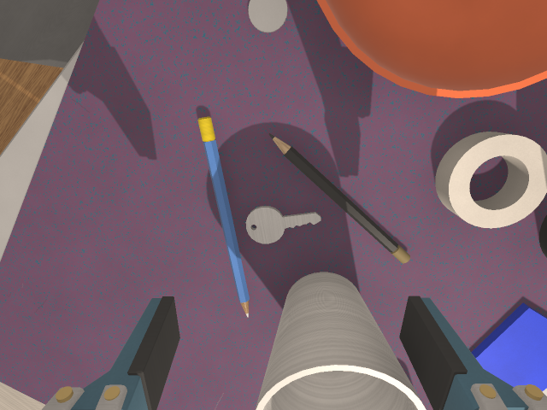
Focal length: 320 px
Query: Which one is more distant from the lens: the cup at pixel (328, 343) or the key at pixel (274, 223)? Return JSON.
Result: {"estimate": "key"}
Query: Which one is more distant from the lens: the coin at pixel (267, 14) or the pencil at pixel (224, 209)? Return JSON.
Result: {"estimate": "pencil"}
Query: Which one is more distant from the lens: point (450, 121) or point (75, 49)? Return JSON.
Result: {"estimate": "point (75, 49)"}
